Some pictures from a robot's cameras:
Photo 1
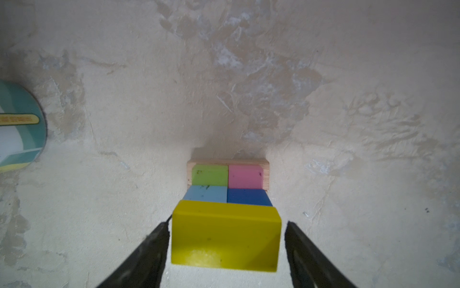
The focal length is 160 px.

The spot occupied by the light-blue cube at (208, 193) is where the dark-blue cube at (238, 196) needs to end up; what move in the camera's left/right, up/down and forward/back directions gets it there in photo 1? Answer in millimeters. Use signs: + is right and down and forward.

[-22, -2, 0]

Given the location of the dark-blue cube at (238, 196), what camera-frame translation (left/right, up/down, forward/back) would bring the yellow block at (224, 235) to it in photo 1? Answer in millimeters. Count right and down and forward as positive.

[10, -11, 28]

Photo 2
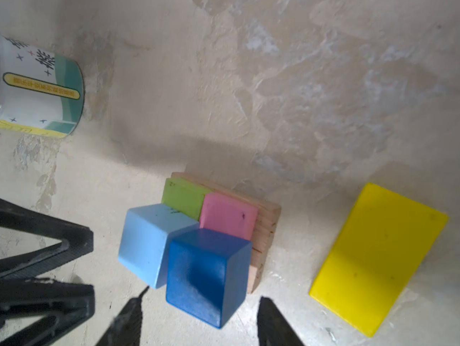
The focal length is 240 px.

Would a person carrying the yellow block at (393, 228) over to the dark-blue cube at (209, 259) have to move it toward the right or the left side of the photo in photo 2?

left

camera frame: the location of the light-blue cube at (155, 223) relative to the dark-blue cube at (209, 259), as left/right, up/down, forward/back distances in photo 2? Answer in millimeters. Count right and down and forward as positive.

[-27, -11, 20]

